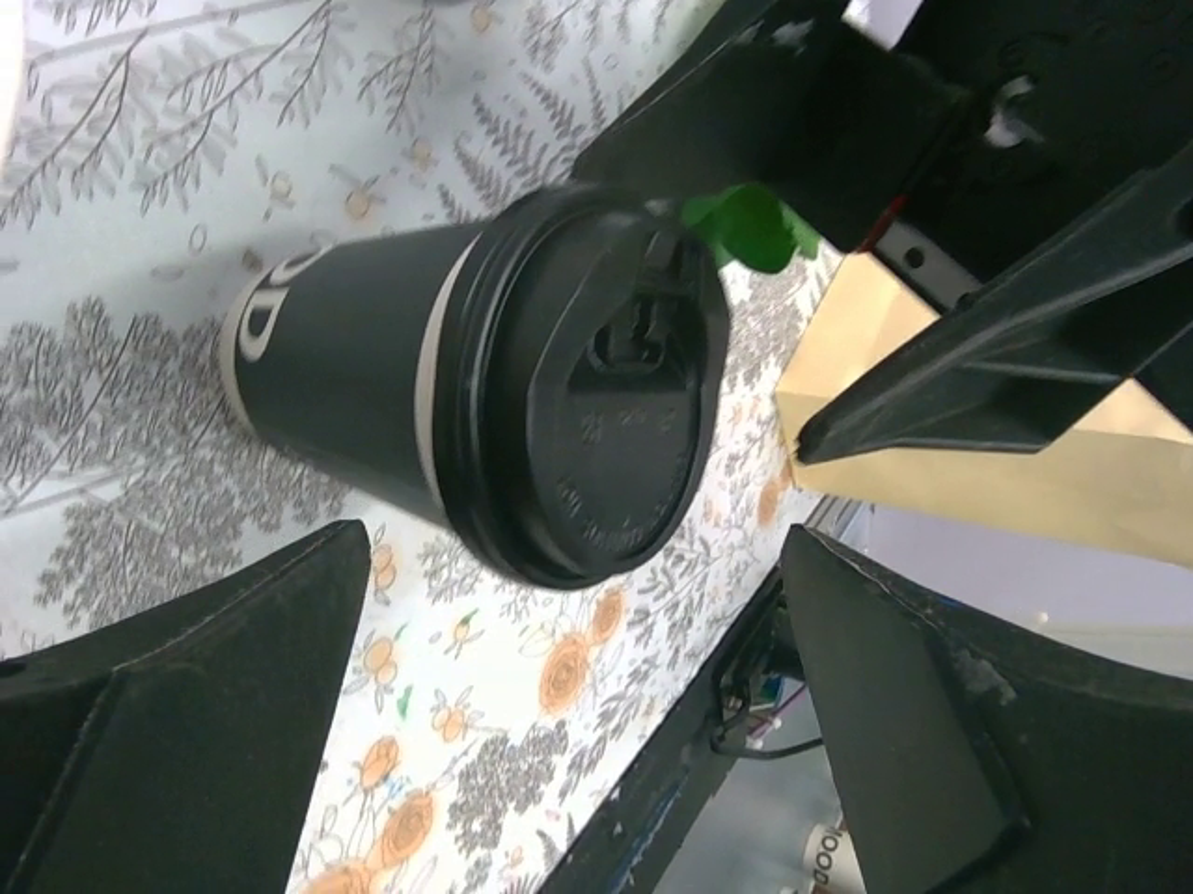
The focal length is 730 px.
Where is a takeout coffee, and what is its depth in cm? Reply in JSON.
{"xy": [507, 373], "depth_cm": 12.8}
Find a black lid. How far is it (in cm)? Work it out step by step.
Position in the image: (578, 377)
Opposite edges: (542, 585), (610, 191)
Span in the image = √((610 - 542)² + (585 - 191)²) = 400 px
True span ≈ 8.0 cm
Depth = focal length · true span / span in the image = 730 · 8.0 / 400 = 14.6 cm
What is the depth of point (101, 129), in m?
0.170
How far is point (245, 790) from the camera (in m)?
0.097
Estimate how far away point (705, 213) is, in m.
0.342
